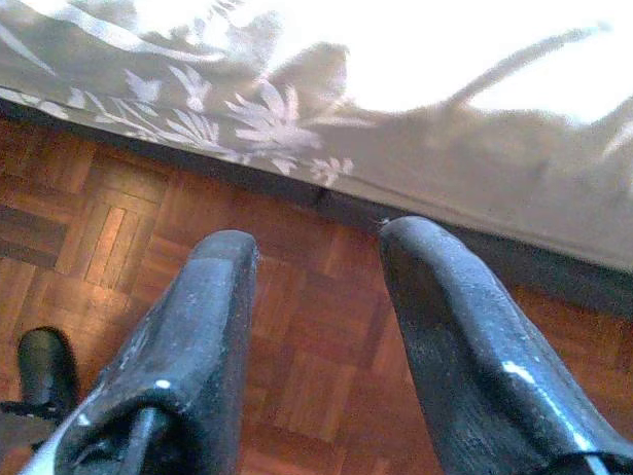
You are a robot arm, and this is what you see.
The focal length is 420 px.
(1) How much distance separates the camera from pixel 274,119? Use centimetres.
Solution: 33 centimetres.
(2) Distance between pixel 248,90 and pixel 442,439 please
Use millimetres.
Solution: Best guess: 285 millimetres.
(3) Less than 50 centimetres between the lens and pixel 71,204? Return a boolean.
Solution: false
